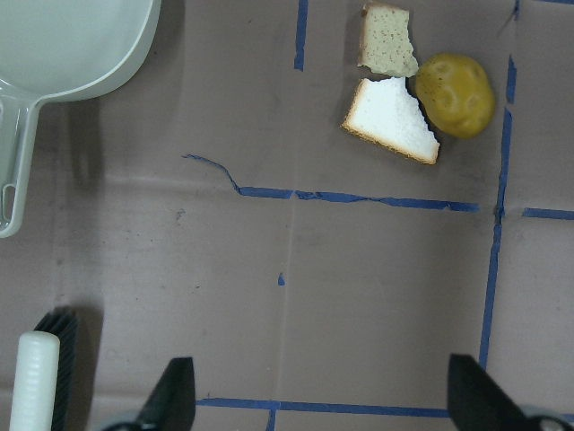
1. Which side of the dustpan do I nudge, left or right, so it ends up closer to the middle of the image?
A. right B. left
B. left
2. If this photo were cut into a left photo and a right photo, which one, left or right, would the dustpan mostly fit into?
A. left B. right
A. left
